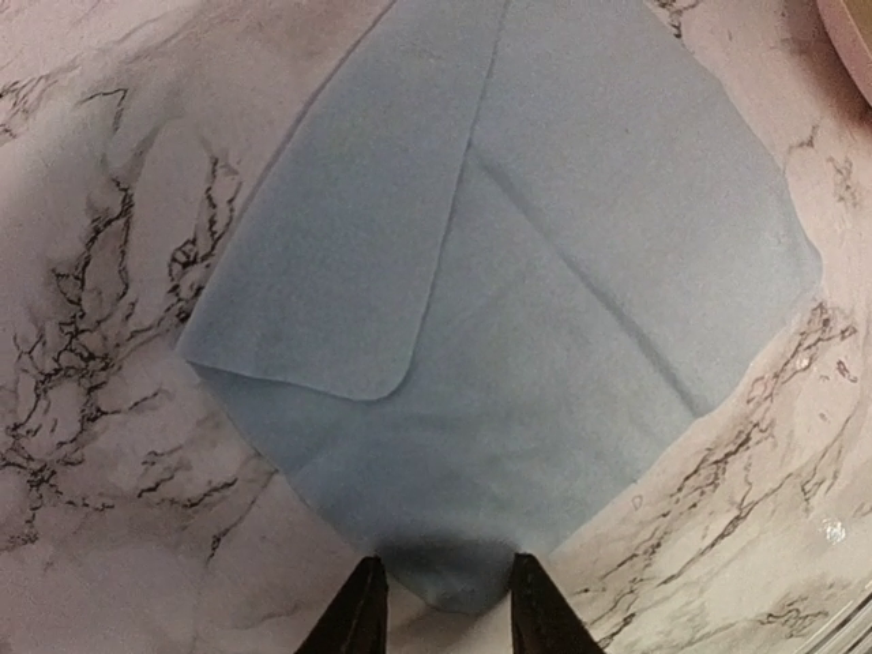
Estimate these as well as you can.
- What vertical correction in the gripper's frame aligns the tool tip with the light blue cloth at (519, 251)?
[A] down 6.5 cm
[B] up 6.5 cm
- B
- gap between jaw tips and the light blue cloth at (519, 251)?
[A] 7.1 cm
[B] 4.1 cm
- A
